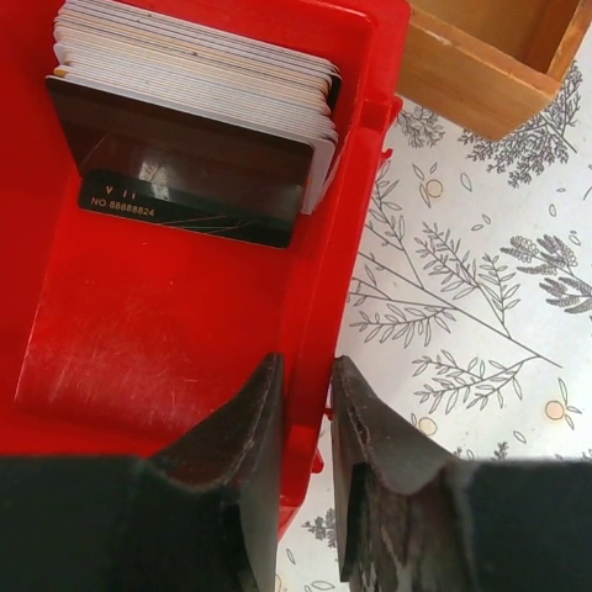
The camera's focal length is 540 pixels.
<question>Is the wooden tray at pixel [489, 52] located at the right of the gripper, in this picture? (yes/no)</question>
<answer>yes</answer>
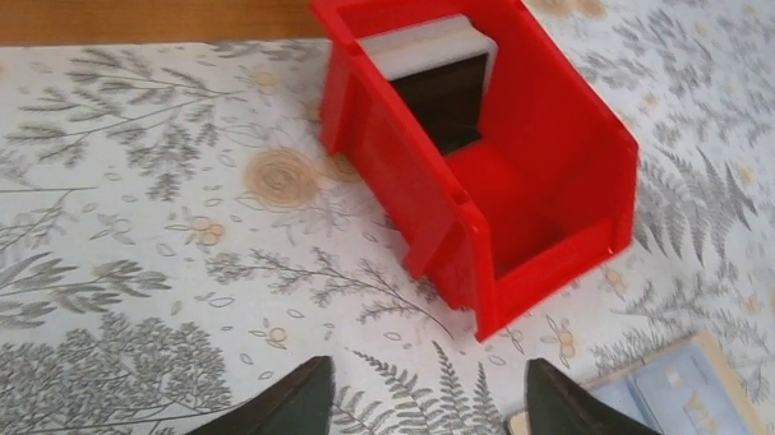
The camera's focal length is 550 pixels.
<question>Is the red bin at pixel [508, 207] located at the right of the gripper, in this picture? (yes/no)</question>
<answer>yes</answer>
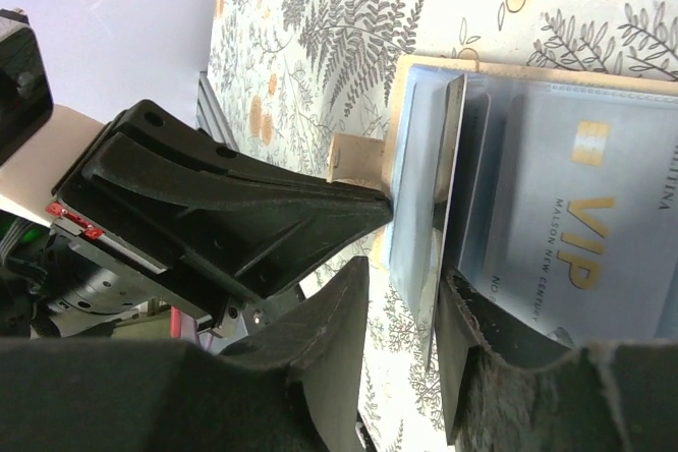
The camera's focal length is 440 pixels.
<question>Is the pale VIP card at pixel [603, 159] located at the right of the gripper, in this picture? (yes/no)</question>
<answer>yes</answer>
